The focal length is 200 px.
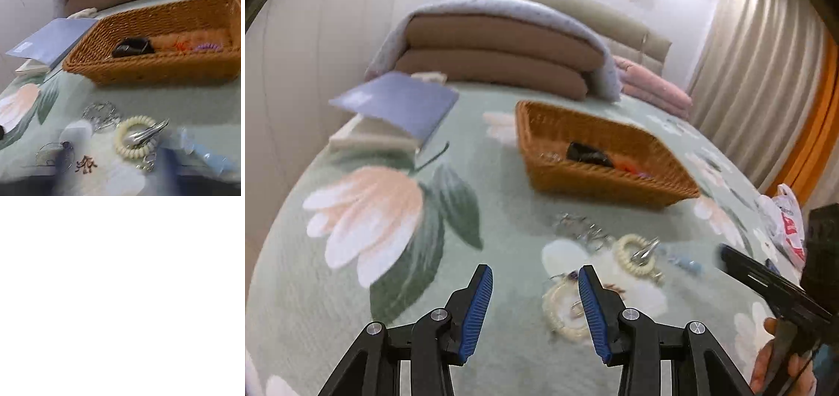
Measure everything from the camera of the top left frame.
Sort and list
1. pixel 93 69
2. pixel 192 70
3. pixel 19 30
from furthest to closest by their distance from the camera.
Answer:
pixel 19 30 → pixel 93 69 → pixel 192 70

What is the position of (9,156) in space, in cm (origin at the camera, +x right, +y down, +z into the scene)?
(-18.1, 10.0, 27.8)

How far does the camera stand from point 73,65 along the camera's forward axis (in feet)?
0.929

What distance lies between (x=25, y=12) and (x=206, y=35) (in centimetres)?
141.9

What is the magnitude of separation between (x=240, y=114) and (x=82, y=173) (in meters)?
0.190

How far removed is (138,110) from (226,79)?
124mm

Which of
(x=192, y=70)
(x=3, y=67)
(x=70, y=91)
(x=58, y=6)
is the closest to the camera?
(x=192, y=70)

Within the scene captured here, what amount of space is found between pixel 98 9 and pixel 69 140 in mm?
623

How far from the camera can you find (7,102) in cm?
43.4

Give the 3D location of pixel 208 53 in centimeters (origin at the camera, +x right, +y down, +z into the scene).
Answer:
(9.3, -4.5, 18.7)

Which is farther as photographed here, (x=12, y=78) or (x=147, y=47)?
(x=12, y=78)

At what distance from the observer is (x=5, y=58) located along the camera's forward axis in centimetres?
115.1

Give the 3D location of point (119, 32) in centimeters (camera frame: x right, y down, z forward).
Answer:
(-0.3, -13.9, 40.2)

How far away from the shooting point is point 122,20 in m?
0.389

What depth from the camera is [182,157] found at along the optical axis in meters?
0.184

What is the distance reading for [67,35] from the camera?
0.545 metres

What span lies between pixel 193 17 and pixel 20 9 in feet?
4.505

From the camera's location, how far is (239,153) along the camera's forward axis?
0.521 ft

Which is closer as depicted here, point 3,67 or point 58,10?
point 58,10

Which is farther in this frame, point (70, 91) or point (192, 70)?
point (70, 91)

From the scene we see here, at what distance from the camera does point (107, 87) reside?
31.9 cm

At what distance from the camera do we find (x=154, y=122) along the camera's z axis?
22.3 cm

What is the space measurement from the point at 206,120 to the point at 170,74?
0.077m
